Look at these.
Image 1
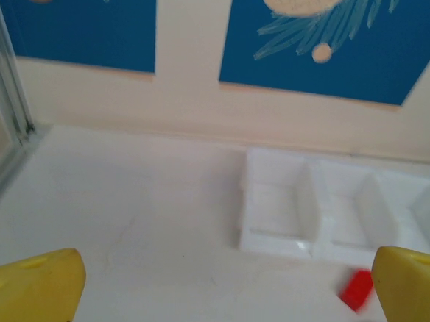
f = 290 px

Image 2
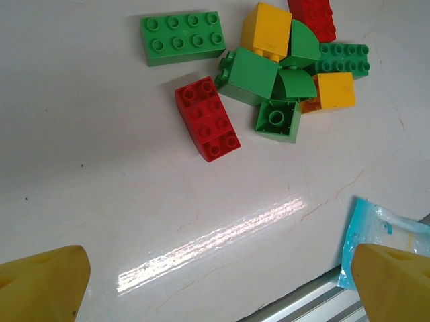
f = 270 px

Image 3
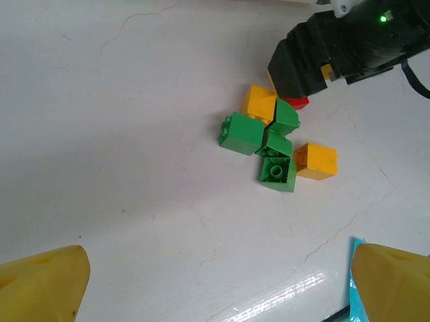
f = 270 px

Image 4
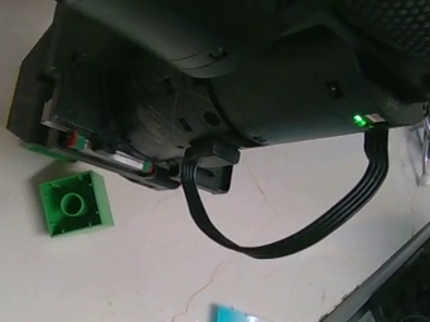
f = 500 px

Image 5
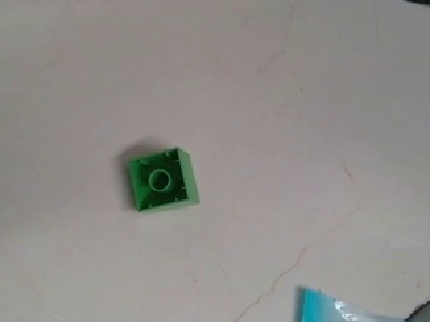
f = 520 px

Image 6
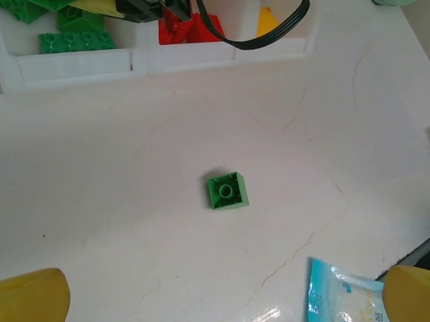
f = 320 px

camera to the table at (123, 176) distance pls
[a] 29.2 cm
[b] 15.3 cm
a
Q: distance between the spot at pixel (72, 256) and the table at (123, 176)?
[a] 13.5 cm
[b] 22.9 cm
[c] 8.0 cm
c
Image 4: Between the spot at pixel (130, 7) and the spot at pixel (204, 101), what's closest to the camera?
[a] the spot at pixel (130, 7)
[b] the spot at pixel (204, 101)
a
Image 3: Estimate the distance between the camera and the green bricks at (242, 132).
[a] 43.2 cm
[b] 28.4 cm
b
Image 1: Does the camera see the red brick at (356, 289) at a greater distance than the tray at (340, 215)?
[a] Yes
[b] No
b
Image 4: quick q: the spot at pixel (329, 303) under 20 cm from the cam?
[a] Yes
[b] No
b
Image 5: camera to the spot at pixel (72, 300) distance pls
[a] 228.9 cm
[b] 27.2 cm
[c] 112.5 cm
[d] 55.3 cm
b
